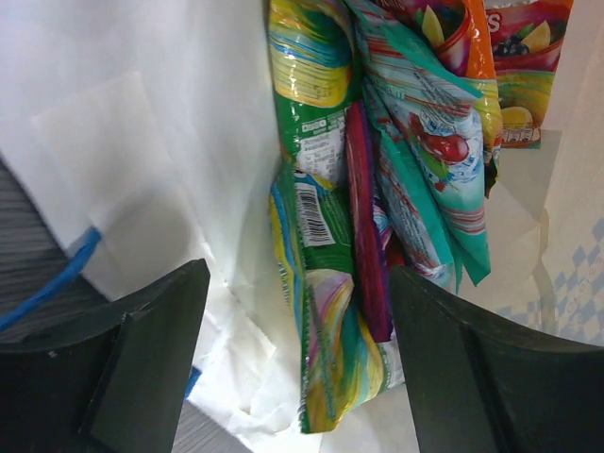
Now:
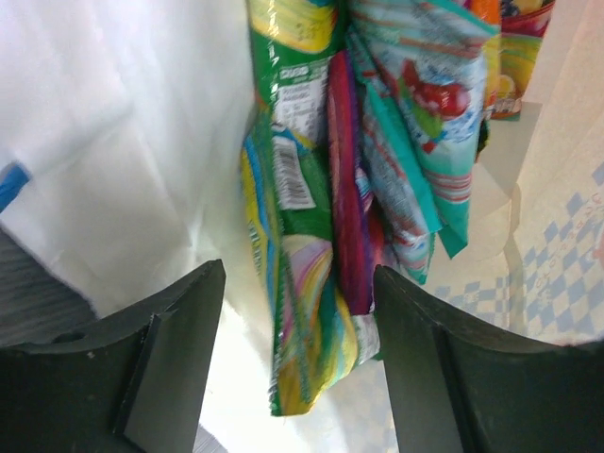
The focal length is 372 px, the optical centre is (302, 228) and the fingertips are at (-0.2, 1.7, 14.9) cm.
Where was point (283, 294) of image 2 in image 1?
[308, 323]
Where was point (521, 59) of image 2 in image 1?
[536, 92]
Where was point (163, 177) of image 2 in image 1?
[202, 225]
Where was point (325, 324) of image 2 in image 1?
[346, 348]
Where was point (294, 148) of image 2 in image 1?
[315, 191]
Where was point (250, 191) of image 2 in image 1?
[277, 231]
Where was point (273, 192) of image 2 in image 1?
[296, 231]
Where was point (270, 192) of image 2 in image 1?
[294, 232]
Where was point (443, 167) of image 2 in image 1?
[455, 203]
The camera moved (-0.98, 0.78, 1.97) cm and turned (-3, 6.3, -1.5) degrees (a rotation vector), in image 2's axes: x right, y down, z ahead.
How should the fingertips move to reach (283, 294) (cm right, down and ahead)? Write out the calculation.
Same point in image 1: (308, 323)
Lens distortion: small
Corrected for the turn = (308, 323) rotated by (3, -6.3, 1.5) degrees = (265, 302)
Disparity in x = 265 - 283 = -18 px
Pixels from centre = 265 - 302 = -37 px
Depth = (focal length · move right - pixels from centre · move ahead) / disparity = (372 · (-0.98) - (-37) · 1.97) / (-18) = (-364.56 - (-72.89)) / (-18) = -291.67 / (-18) = 16.2 cm
Right of the camera = (x - centre x) · depth / focal length = (283 - 302) · 16.2 / 372 = -0.8 cm
Down from the camera = (y - centre y) · depth / focal length = (294 - 228) · 16.2 / 372 = 2.9 cm
From the fingertips = (right, down, depth) - fingertips = (-0.8, 2.9, 16.2) - (-0.2, 1.7, 14.9) = (-0.6, 1.2, 1.3) cm
Is that point where the fingertips would close? maybe
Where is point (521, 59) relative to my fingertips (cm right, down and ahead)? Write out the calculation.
Same point in image 1: (536, 92)
Lens distortion: small
Corrected for the turn = (536, 92) rotated by (3, -6.3, 1.5) degrees = (490, 84)
Disparity in x = 490 - 521 = -31 px
Pixels from centre = 490 - 302 = 188 px
Depth = (focal length · move right - pixels from centre · move ahead) / disparity = (372 · (-0.98) - 188 · 1.97) / (-31) = (-364.56 - 370.36) / (-31) = -734.92 / (-31) = 23.7 cm
Right of the camera ≈ 14.2 cm
Down from the camera ≈ -10.9 cm
From the fingertips = (right, down, depth) - fingertips = (14.2, -10.9, 23.7) - (-0.2, 1.7, 14.9) = (14.4, -12.6, 8.8) cm
Is that point where the fingertips would close? no
